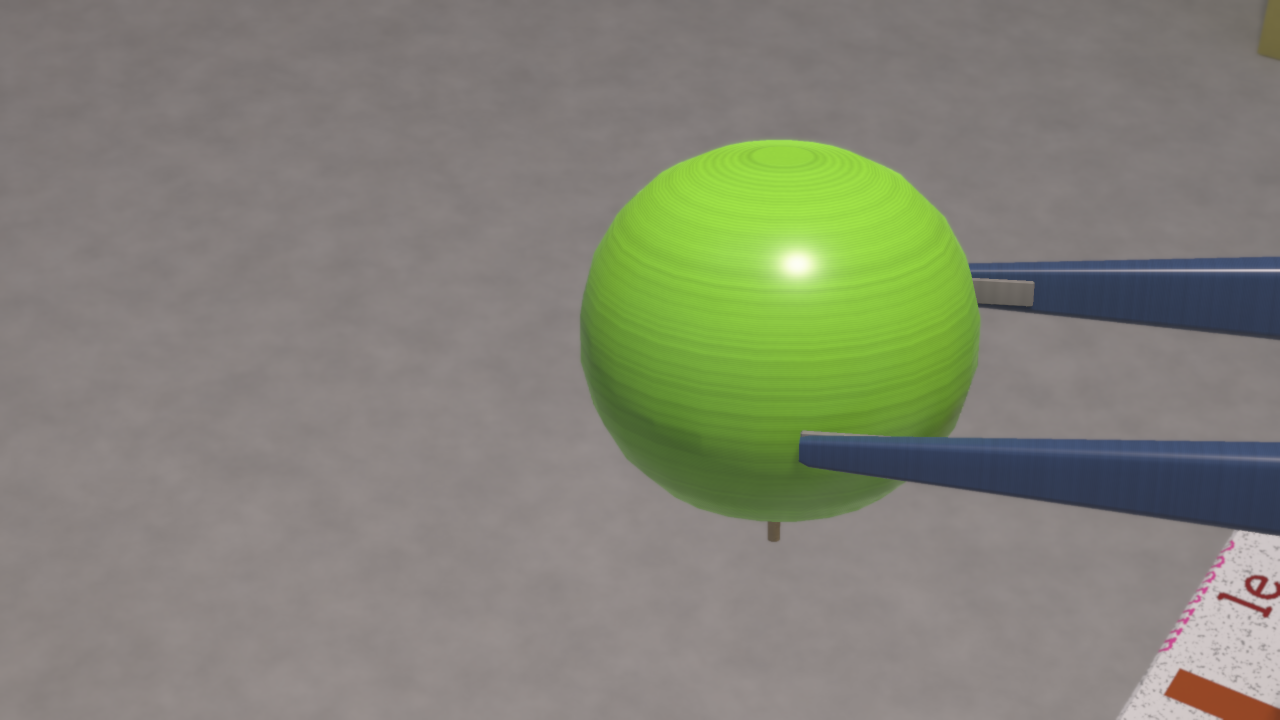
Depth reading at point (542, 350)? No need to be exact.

2.4 meters.

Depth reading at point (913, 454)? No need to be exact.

0.4 meters.

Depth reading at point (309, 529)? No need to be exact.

2.1 meters.

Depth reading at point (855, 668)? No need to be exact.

2.0 meters.

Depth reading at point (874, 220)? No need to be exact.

0.4 meters.

